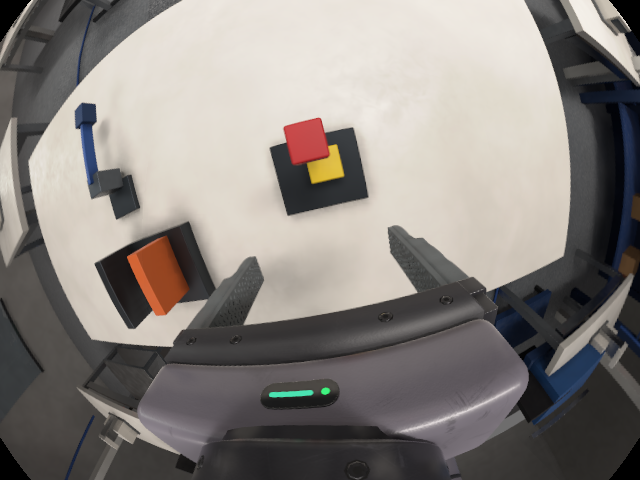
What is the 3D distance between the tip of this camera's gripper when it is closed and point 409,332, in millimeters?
132

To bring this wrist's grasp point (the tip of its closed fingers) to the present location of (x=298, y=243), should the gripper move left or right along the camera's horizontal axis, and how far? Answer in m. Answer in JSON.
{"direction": "left", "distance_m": 0.041}

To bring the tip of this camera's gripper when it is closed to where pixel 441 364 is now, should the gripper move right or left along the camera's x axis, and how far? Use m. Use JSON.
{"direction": "right", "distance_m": 0.025}

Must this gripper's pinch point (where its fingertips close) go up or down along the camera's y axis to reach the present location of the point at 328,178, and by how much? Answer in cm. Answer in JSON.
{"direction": "up", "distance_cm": 10.3}

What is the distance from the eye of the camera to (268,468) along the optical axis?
0.022m

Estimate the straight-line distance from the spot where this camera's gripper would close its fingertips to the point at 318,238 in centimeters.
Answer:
22.0

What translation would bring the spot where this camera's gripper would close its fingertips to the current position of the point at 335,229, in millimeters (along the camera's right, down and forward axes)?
(25, -31, 214)

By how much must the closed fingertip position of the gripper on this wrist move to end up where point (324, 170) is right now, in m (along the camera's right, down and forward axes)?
(0.004, -0.115, 0.138)

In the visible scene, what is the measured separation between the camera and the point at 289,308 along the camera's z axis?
17.94 inches

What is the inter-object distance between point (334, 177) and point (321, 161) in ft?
0.100

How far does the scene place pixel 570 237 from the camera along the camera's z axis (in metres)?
1.189

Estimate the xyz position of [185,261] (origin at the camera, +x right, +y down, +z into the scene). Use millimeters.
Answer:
(-262, 42, 387)

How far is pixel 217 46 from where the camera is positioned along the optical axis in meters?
0.284

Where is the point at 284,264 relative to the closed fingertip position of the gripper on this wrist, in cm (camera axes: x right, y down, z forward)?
(-7.0, 3.4, 23.7)

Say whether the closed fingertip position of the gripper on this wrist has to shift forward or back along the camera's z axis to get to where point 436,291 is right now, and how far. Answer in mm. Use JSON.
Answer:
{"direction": "back", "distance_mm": 117}

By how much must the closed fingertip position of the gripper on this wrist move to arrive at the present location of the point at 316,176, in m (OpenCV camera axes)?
(-0.008, -0.106, 0.141)

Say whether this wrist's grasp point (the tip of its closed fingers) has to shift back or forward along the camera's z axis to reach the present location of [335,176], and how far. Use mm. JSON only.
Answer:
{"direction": "forward", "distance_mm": 141}

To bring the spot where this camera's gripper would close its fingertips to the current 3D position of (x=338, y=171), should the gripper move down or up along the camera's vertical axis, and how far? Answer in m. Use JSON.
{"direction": "up", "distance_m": 0.114}

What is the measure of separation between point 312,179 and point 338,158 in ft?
0.163
